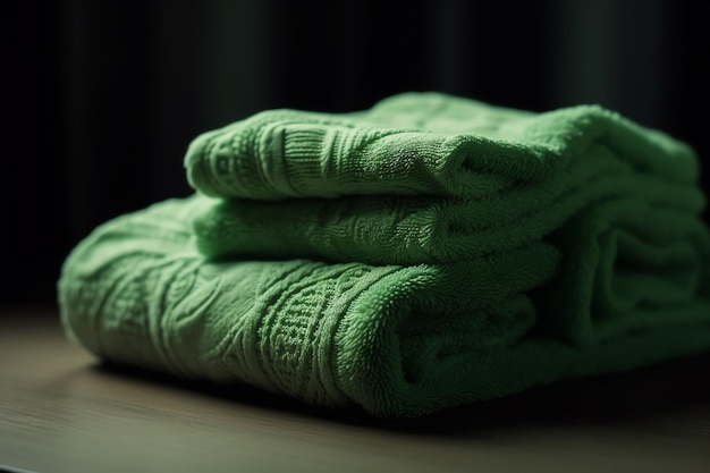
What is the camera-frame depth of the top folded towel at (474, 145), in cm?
107.6
